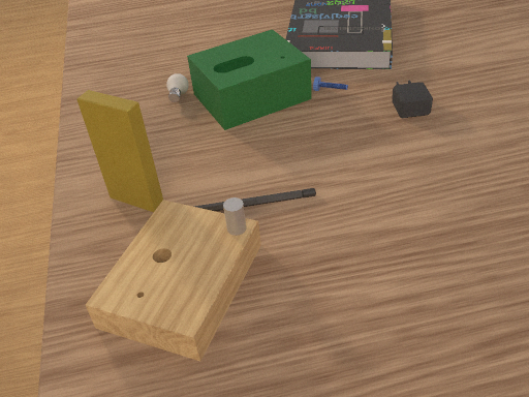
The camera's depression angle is 42°.
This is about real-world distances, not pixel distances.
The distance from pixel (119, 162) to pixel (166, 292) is 13 cm.
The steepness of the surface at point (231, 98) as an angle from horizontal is 90°.
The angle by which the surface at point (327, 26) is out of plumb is 90°.
